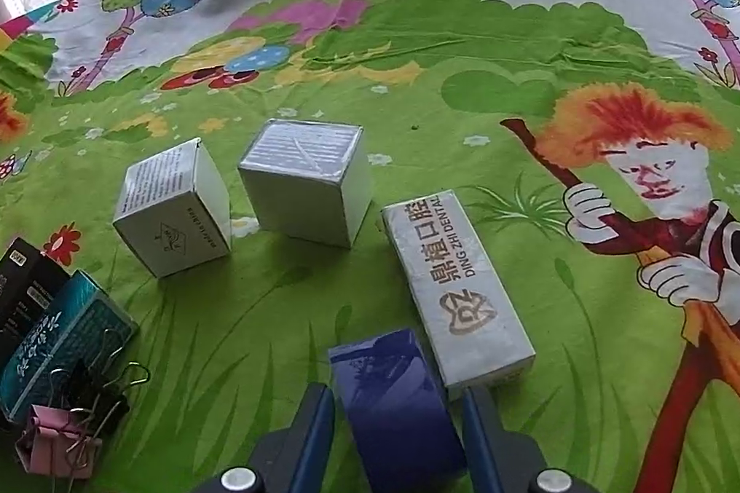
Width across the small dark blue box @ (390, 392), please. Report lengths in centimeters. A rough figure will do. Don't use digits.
three centimetres
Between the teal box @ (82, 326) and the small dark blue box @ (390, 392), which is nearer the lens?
the small dark blue box
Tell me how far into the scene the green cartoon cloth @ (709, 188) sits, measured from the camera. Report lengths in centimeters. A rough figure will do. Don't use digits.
nineteen centimetres
